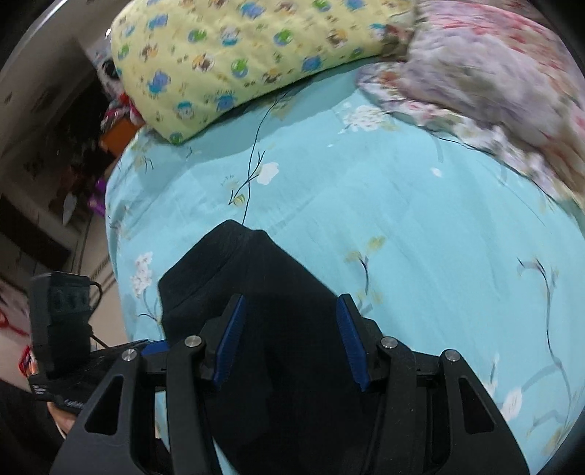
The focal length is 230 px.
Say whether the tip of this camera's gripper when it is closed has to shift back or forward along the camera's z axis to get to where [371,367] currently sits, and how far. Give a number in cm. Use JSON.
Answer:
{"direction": "back", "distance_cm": 6.3}

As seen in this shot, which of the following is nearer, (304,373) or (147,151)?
(304,373)

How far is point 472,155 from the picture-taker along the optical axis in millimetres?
165

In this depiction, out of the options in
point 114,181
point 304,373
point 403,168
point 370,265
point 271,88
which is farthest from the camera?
point 114,181

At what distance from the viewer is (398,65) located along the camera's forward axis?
225 millimetres

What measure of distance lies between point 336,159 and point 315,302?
14.9 cm

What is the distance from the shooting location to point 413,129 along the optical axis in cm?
20.6

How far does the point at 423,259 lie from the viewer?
152mm

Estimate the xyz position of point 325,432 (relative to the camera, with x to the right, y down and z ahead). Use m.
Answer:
(0.024, 0.132, 0.113)

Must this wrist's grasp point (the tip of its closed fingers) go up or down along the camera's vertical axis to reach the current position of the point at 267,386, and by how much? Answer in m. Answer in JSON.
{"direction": "down", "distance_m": 0.067}

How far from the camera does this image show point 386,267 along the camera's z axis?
16.1cm

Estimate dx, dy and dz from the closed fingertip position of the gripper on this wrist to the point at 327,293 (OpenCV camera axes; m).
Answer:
(0.025, 0.001, 0.030)

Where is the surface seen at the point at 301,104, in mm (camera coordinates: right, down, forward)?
(15, -199, 286)

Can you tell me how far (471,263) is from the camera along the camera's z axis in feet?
0.436

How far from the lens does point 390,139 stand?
21.1cm

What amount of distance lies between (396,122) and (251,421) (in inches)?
12.87

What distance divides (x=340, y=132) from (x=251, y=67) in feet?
0.511

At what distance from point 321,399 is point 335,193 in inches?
6.90

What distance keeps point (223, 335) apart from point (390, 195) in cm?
17.4

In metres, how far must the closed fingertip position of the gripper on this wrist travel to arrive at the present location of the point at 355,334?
0.053

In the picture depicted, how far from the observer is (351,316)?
95 mm

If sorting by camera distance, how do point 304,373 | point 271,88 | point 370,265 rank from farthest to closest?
point 271,88 > point 370,265 > point 304,373

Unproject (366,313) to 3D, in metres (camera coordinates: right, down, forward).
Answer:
(0.055, 0.053, 0.152)

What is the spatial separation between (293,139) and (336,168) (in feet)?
0.267

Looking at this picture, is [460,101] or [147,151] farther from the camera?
[147,151]

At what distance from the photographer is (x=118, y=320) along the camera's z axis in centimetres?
131.8

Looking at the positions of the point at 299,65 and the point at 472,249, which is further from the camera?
the point at 299,65
